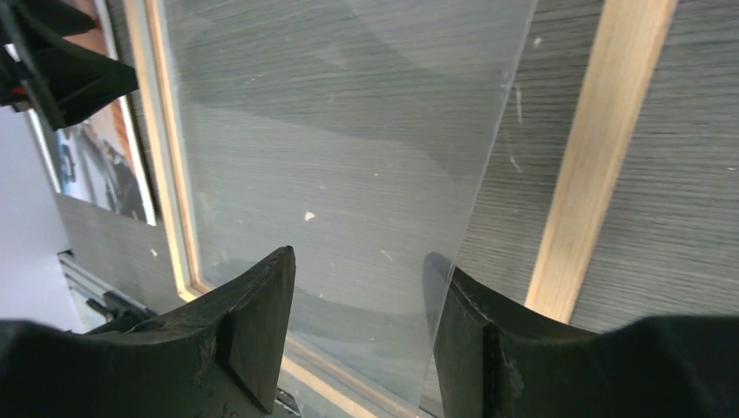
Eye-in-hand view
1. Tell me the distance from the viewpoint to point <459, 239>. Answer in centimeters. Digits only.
19.9
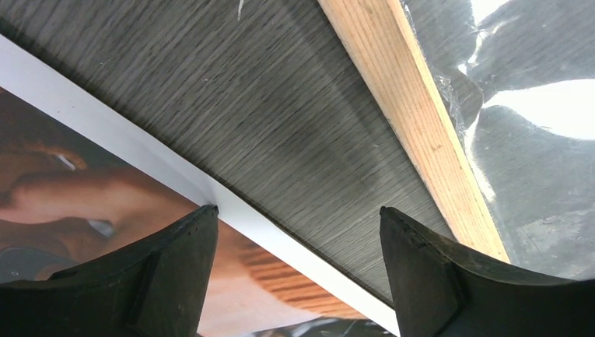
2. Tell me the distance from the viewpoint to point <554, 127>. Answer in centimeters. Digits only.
13.9
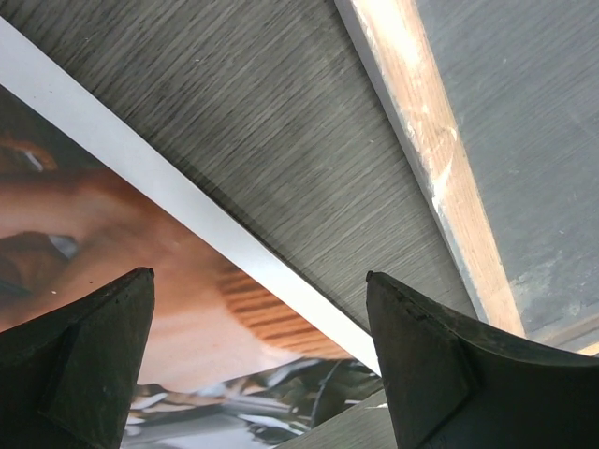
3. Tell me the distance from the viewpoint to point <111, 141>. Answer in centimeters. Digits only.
13.1
